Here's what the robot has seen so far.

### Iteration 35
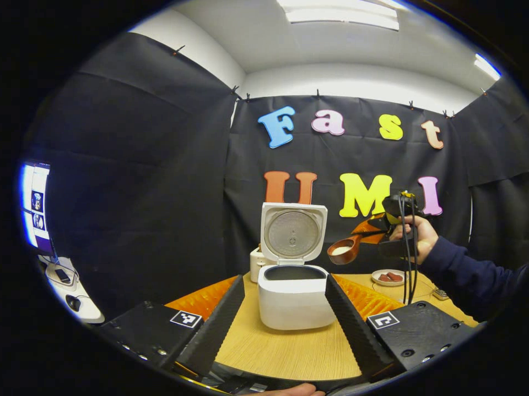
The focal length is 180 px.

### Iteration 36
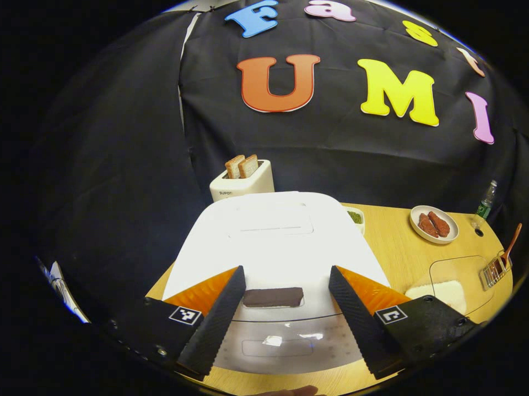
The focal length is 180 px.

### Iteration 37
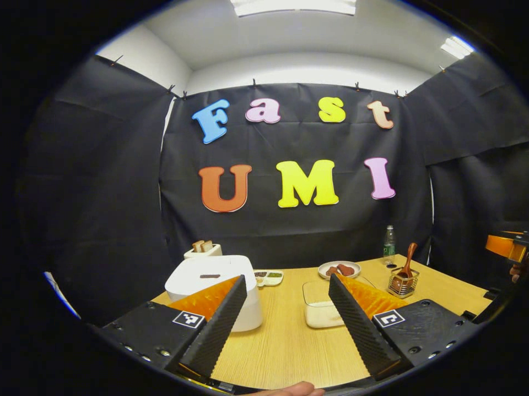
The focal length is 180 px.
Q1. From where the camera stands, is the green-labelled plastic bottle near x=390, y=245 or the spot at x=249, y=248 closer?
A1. the green-labelled plastic bottle near x=390, y=245

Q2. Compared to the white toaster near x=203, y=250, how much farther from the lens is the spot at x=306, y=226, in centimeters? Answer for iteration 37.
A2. 21.7 centimeters

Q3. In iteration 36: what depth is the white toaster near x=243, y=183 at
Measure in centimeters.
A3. 41.1 centimeters

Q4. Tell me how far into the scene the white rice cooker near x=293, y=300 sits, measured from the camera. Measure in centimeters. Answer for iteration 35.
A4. 31.9 centimeters

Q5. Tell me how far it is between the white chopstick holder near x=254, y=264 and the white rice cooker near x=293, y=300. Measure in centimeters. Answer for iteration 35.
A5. 39.2 centimeters

